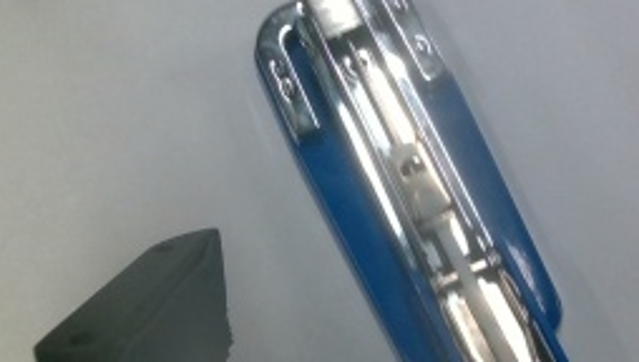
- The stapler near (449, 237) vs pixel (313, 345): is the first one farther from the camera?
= no
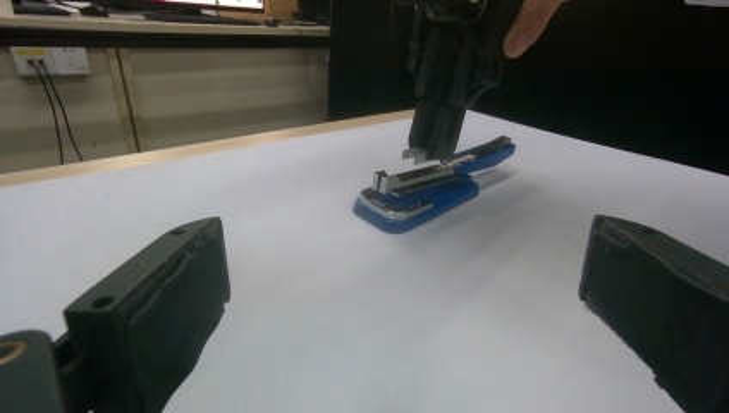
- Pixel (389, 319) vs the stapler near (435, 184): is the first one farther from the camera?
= no
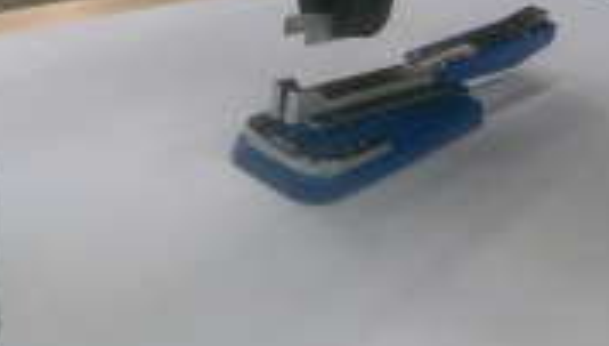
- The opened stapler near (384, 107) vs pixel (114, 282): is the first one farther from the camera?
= yes
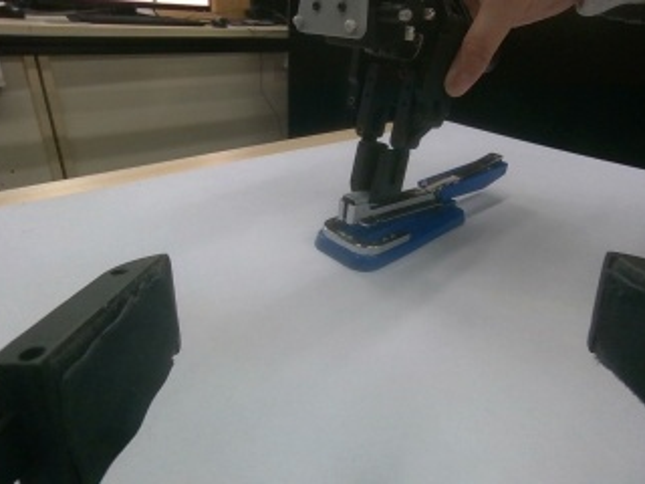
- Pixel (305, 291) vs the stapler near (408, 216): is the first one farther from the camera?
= no
